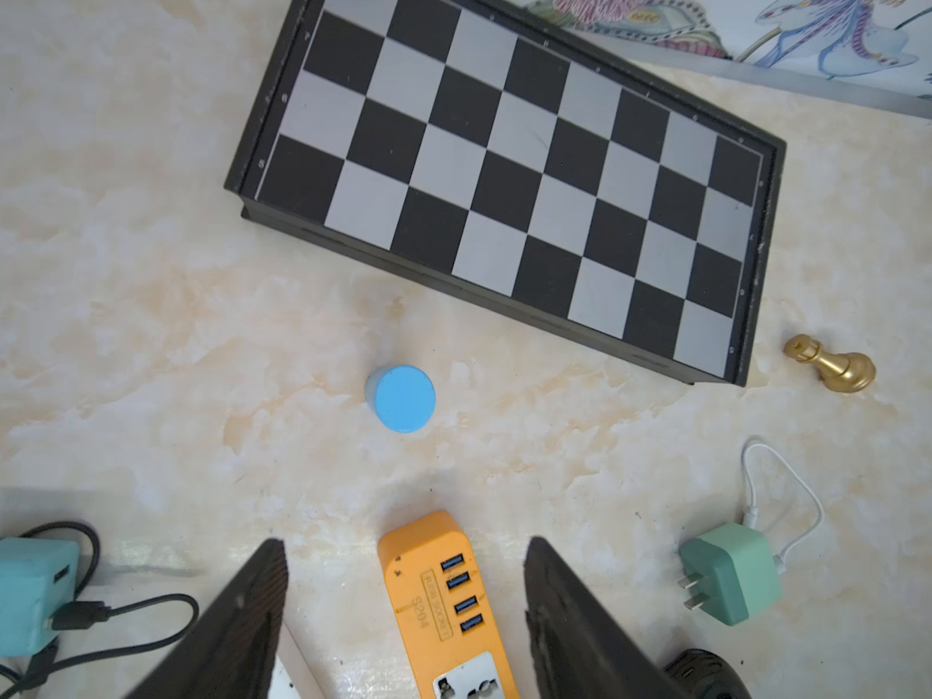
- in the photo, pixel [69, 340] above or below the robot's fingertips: above
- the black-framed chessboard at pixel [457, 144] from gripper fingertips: 0.20m
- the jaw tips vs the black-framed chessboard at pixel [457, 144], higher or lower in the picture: lower
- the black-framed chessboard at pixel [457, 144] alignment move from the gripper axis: right 0.03m, then up 0.08m
